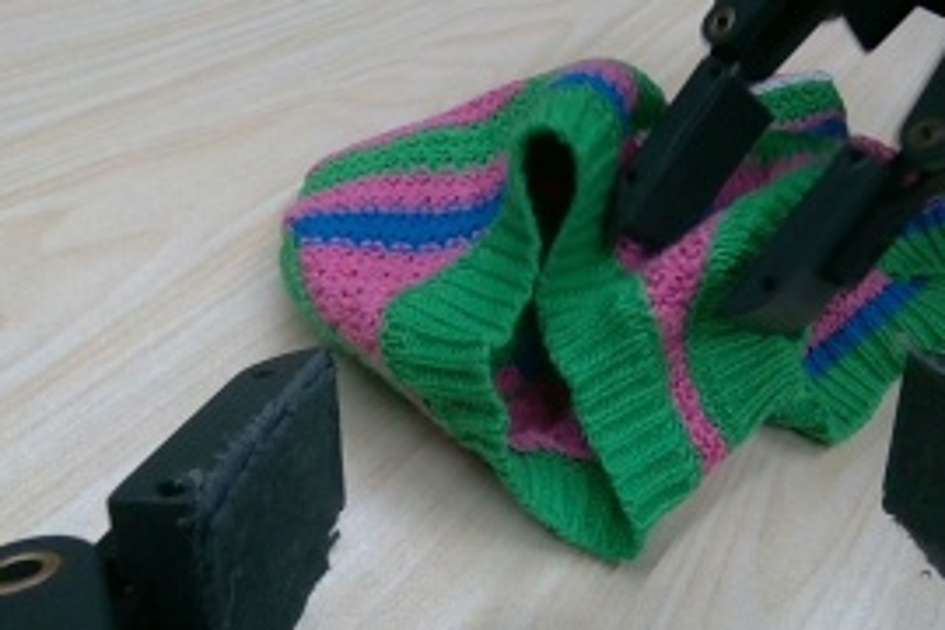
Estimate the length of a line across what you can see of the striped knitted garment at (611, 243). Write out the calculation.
Actual size ≈ 12.4 cm
Edge pixels: (466, 102), (810, 436)
Apparent size = √((810 - 466)² + (436 - 102)²) = 479 px
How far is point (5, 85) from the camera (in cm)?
21.4
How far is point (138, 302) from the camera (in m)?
0.18
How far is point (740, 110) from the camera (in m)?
0.16
